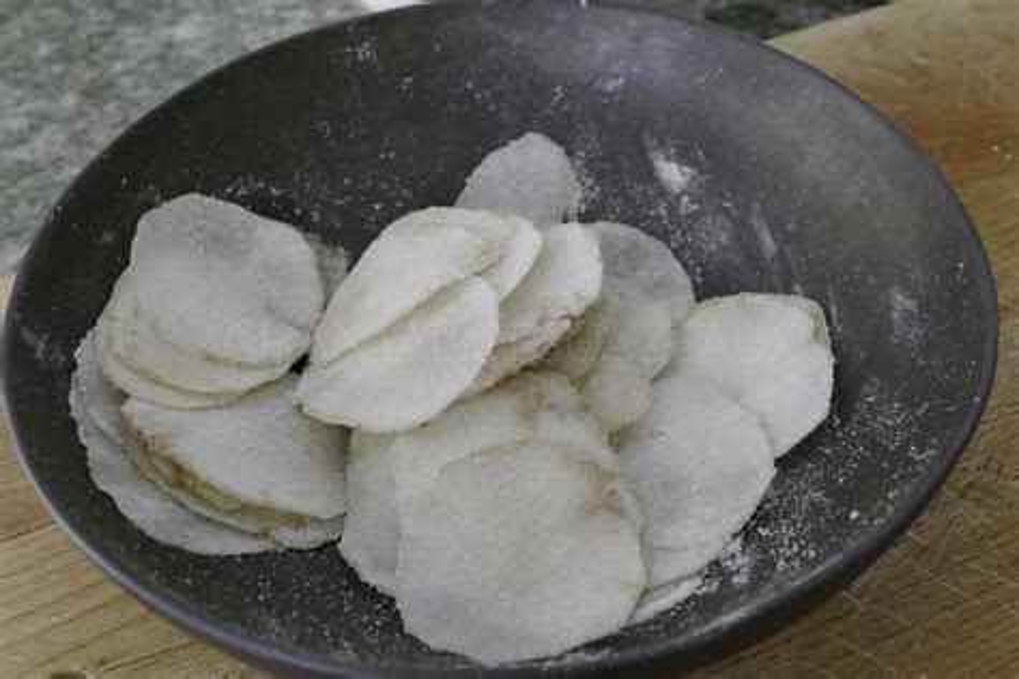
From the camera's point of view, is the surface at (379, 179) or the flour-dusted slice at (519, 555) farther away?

The surface at (379, 179).

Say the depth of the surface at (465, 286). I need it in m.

0.519 meters.

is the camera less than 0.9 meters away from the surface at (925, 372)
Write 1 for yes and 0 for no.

1

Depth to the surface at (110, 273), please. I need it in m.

0.544 meters.

